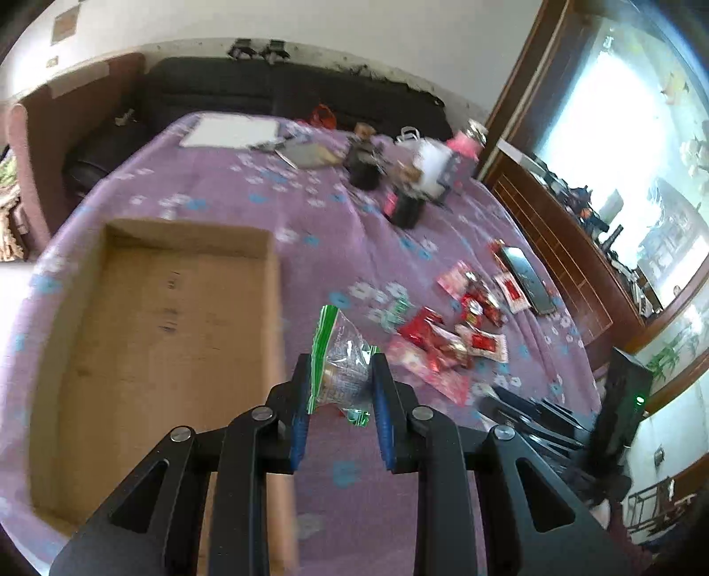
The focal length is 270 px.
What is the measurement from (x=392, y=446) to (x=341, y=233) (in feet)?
1.032

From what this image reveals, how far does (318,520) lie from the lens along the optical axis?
149 millimetres

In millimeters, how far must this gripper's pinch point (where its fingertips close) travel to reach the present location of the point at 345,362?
17

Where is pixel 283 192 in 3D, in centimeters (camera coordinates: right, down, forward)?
(-8.7, -15.0, 39.1)

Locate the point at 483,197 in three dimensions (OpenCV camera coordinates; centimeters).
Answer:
(38.0, -24.8, 63.0)

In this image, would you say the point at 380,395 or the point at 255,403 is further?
the point at 255,403

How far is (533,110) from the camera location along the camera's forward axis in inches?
39.64

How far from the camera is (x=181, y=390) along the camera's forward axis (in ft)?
0.591

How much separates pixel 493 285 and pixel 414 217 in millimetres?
174

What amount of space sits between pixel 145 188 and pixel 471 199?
68.0 cm

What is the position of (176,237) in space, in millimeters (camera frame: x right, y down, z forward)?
(-177, -57, 251)

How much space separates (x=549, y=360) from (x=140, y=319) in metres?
0.538

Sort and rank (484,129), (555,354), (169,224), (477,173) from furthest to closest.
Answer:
(477,173) → (484,129) → (555,354) → (169,224)

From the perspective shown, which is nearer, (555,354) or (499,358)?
(499,358)

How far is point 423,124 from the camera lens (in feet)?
4.468

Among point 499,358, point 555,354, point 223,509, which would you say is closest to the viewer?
point 223,509

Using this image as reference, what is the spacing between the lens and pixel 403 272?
13.76 inches

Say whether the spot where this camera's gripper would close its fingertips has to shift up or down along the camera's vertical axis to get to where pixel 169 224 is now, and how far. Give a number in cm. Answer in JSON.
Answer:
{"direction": "up", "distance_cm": 10.4}

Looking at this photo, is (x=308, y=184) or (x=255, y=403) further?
(x=308, y=184)

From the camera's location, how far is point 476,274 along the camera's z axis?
40.1 centimetres

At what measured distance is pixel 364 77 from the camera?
4.015ft

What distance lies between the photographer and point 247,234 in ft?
0.881

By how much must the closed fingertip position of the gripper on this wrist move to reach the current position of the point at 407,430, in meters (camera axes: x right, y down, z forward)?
(0.020, 0.008, -0.057)

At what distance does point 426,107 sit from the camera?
4.302 ft

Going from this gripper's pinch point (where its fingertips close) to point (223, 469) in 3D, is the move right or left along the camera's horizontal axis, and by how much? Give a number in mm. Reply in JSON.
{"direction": "left", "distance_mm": 30}

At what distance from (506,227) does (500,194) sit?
89.1cm

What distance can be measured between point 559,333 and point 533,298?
92 mm
